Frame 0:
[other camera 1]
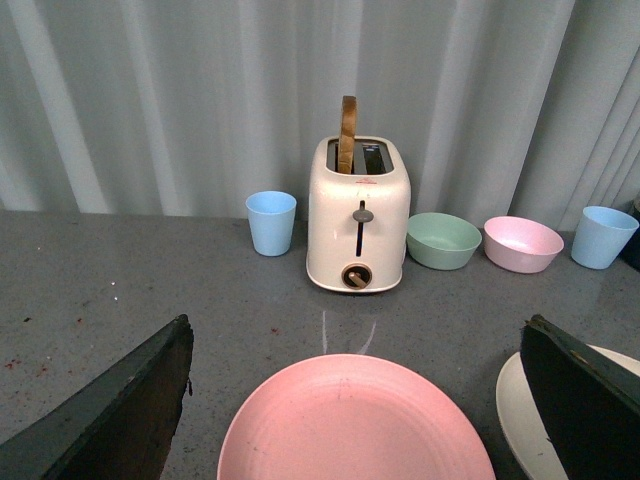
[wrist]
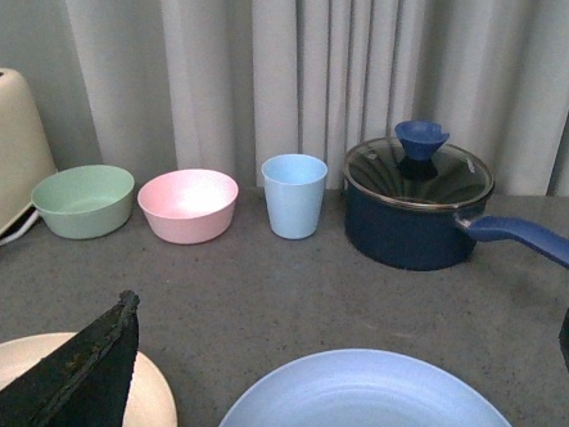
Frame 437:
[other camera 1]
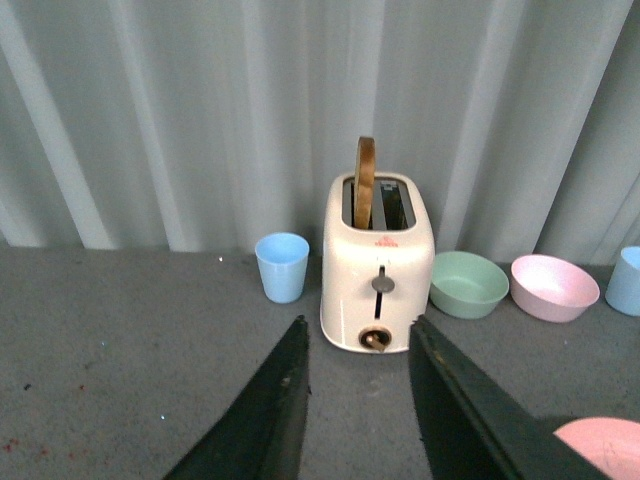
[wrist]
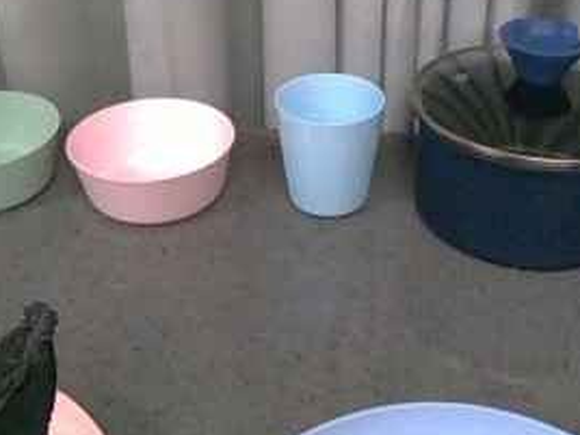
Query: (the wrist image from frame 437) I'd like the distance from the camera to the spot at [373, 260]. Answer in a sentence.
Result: The z-distance from the camera to the spot at [373, 260] is 56.8 centimetres.
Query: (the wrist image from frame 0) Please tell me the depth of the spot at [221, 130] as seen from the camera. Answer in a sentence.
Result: The estimated depth of the spot at [221, 130] from the camera is 68.6 centimetres.
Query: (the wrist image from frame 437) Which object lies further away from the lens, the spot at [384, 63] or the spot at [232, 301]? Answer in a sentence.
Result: When the spot at [384, 63] and the spot at [232, 301] are compared by camera distance, the farther is the spot at [384, 63].
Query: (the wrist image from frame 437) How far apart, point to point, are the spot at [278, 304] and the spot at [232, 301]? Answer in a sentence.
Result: A string stretched from the spot at [278, 304] to the spot at [232, 301] would measure 2.8 centimetres.
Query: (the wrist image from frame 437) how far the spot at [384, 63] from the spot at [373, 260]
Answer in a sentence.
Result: distance from the spot at [384, 63] to the spot at [373, 260] is roughly 19.2 centimetres
